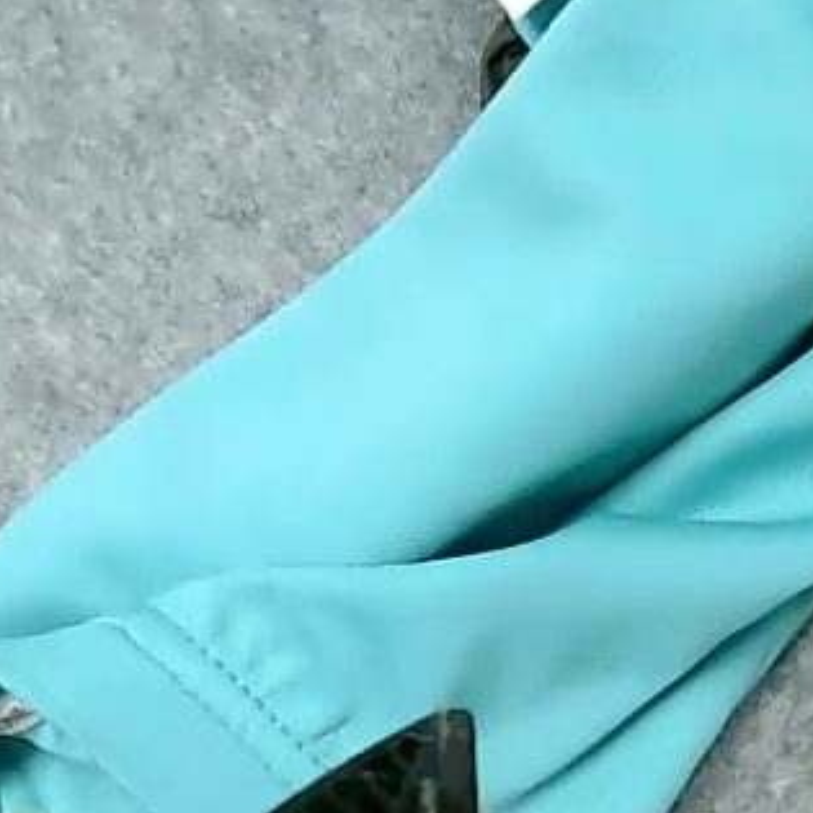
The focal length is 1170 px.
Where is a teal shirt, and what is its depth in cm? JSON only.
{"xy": [628, 336], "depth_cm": 16.9}
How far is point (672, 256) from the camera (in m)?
0.166
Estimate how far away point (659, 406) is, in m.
0.180
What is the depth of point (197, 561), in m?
0.194
